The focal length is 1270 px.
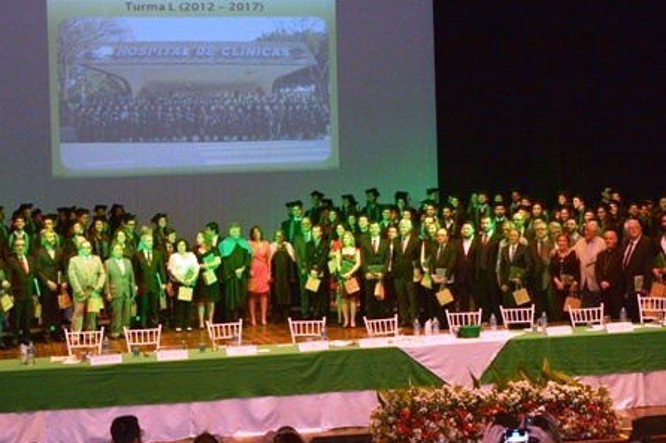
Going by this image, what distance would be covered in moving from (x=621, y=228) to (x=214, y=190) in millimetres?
5516

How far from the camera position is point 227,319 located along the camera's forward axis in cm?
1665

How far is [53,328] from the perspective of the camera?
15.6 metres

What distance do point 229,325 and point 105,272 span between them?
169 inches

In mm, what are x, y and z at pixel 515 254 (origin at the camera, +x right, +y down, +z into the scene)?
(2191, 392, 15327)

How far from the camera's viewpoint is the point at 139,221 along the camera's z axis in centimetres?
1744

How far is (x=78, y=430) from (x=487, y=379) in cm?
327

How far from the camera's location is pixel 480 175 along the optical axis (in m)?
19.1

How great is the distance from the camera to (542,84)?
19.0 metres

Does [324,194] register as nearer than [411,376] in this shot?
No

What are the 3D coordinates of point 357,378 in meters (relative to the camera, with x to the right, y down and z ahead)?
(0.19, 1.24, 10.05)

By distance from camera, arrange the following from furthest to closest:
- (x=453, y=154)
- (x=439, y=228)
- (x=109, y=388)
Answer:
(x=453, y=154)
(x=439, y=228)
(x=109, y=388)

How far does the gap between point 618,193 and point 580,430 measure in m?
10.5

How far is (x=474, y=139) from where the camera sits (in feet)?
62.5

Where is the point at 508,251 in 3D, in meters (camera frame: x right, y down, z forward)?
(2.12, 0.36, 15.45)

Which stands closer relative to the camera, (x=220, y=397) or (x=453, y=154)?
(x=220, y=397)

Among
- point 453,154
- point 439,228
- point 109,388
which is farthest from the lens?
point 453,154

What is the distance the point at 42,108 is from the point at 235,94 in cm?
258

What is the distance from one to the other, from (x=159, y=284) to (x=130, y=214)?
1671mm

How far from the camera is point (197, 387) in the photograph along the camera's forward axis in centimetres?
969

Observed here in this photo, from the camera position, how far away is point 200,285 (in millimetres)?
15893

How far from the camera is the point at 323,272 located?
16.3 metres

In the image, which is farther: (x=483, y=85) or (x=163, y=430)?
(x=483, y=85)
